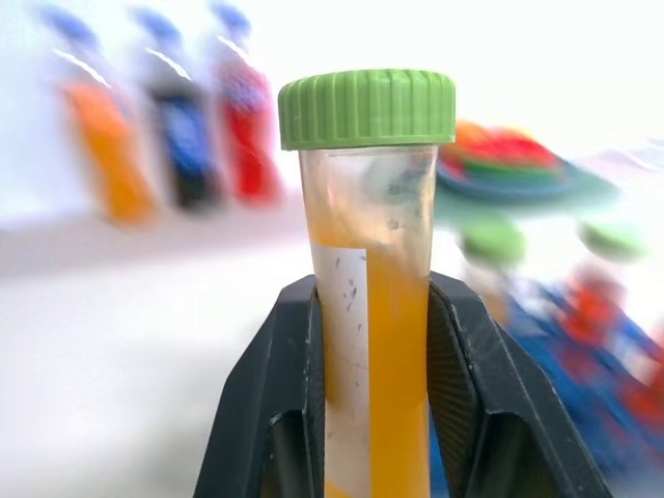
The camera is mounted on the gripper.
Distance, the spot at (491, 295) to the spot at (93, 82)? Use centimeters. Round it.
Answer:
51cm.
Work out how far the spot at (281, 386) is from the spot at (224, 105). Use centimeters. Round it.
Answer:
53cm.
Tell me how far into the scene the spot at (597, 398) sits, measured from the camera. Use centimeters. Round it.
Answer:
22cm.
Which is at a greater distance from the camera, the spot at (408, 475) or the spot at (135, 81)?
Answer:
The spot at (135, 81).
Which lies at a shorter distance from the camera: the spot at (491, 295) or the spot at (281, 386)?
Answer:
The spot at (281, 386).
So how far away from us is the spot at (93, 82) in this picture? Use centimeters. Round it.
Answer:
50cm.
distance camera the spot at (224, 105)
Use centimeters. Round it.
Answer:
53cm.
